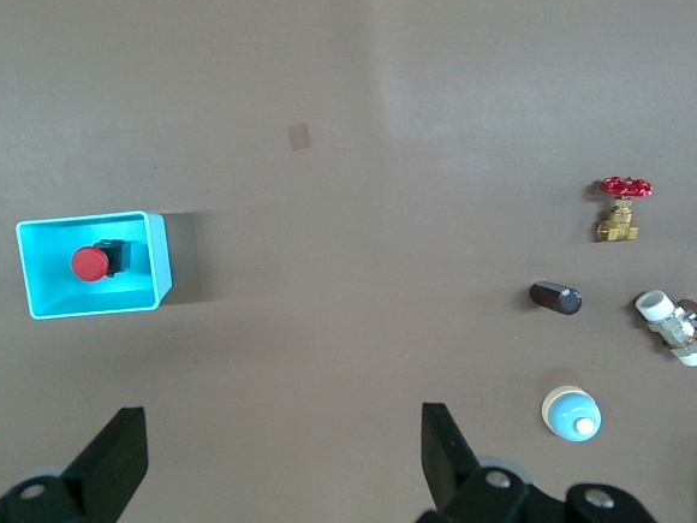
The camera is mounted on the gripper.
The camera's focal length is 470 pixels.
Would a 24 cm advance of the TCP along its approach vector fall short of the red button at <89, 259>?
Yes.
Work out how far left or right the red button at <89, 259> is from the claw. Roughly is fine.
23 cm left.
